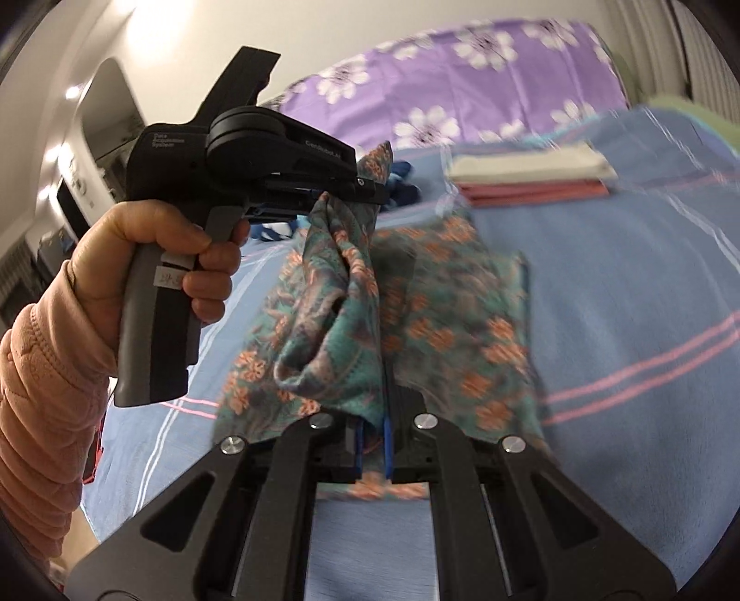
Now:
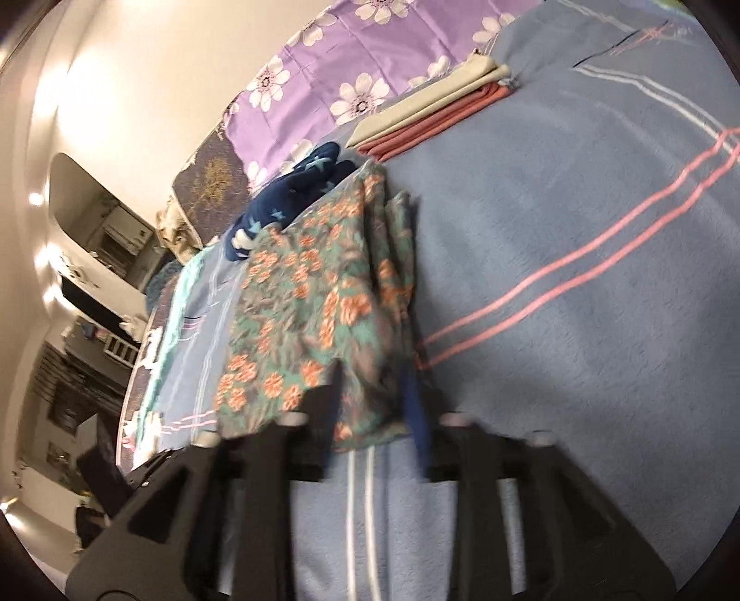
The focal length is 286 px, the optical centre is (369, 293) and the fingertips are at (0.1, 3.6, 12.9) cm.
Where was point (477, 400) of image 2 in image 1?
[584, 461]
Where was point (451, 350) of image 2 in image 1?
[564, 415]
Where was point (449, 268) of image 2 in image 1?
[562, 341]
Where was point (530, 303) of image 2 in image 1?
[627, 389]
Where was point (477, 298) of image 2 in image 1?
[585, 374]
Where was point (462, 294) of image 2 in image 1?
[574, 368]
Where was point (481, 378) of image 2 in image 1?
[587, 444]
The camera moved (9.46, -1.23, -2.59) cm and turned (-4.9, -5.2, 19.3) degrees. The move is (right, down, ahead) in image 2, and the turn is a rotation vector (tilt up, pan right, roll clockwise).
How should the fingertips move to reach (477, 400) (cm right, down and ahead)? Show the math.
In image 1: (584, 461)
Lens distortion: too large to triangulate
Estimated depth ~ 11.9 cm
Right of the camera ~ 5.0 cm
Down from the camera ~ 4.9 cm
From the fingertips = (right, down, depth) - fingertips = (5.0, 4.9, 11.9) - (0.1, 3.6, 12.9) = (4.9, 1.3, -1.0) cm
Is that point where the fingertips would close? maybe
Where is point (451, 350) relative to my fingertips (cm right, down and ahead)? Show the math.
In image 1: (564, 415)
Lens distortion: too large to triangulate
Estimated depth ~ 14.2 cm
Right of the camera ~ 4.3 cm
Down from the camera ~ 3.0 cm
From the fingertips = (right, down, depth) - fingertips = (4.3, 3.0, 14.2) - (0.1, 3.6, 12.9) = (4.2, -0.6, 1.3) cm
Is that point where the fingertips would close? maybe
